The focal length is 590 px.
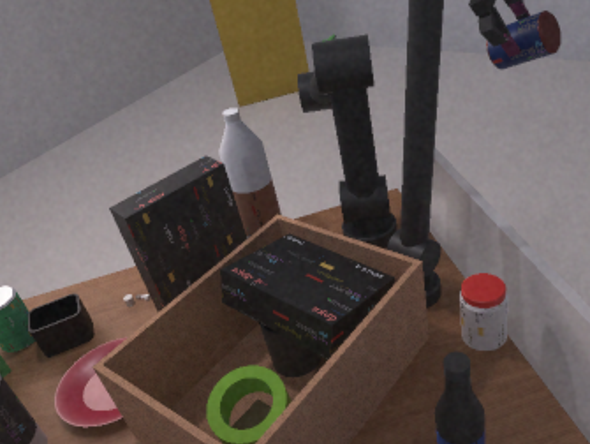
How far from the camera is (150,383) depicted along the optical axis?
926 mm

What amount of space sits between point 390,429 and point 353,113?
528 mm

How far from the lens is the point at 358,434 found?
0.86 m

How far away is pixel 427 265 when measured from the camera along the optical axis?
3.247 feet

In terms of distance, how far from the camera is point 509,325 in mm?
1086

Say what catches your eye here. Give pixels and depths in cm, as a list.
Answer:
- can (6,318): 112.6 cm
- box (180,228): 99.5 cm

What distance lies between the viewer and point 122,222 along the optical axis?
0.94 meters

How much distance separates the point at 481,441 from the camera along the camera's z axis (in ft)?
2.29

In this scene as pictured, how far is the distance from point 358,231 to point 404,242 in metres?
0.22

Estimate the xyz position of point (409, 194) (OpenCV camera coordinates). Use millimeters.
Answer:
(186, -44, 941)

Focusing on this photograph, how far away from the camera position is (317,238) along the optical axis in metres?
1.01

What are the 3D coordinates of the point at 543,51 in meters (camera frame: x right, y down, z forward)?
(0.427, -0.292, 0.983)

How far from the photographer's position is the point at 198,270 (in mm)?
1049

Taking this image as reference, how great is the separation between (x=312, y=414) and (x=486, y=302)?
31.8 cm
